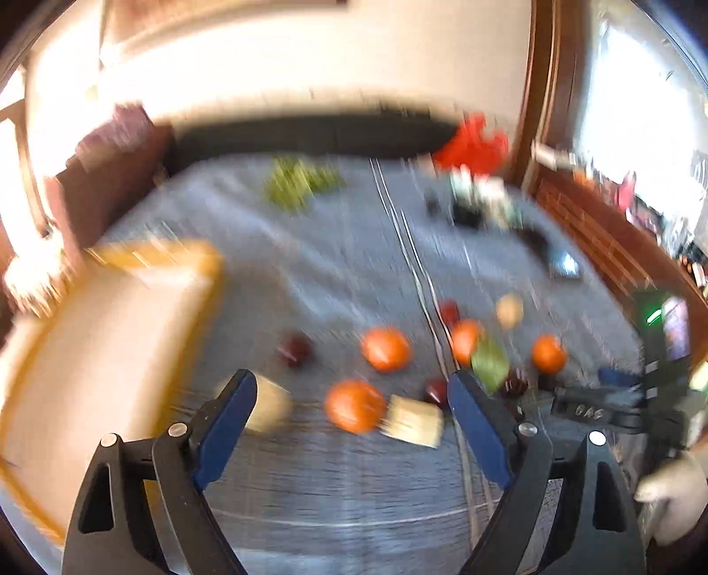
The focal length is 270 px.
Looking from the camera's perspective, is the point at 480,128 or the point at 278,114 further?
the point at 278,114

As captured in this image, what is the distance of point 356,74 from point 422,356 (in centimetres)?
166.7

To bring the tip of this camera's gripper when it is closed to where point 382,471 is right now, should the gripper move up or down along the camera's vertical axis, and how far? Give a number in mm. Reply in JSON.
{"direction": "down", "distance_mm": 83}

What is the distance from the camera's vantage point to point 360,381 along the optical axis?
212 mm

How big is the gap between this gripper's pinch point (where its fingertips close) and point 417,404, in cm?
7.2

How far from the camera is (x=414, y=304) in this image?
0.924 ft

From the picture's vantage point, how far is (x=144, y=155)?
1.009 meters

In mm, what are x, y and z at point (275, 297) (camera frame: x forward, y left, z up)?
(275, 80, 1)

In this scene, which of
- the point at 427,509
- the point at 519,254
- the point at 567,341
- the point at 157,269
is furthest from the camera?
the point at 519,254

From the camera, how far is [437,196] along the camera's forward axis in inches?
20.37

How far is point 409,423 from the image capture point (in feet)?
0.525

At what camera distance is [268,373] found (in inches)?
8.31

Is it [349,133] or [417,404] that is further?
[349,133]

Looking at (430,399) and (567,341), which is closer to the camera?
(430,399)

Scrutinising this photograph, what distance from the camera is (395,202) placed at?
48.3 cm

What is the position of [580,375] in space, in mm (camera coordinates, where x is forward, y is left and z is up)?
(204, -241, -82)

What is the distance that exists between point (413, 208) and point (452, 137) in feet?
3.907

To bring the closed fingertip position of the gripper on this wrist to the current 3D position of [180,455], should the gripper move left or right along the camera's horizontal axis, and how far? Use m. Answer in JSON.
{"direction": "left", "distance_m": 0.049}

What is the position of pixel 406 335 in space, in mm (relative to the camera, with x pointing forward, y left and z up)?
(250, -51, -35)

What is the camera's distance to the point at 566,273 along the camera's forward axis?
0.327m

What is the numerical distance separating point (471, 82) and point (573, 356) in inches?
69.95

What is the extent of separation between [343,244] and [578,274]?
1.247 ft

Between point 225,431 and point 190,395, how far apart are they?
0.140m

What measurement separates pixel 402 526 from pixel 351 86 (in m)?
1.791

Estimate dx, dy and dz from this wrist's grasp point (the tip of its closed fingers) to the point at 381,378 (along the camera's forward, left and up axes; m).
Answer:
(0.084, -0.024, -0.031)

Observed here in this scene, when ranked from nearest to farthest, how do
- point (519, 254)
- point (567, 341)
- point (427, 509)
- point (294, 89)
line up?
point (427, 509)
point (567, 341)
point (519, 254)
point (294, 89)

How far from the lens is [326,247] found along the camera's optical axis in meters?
0.346
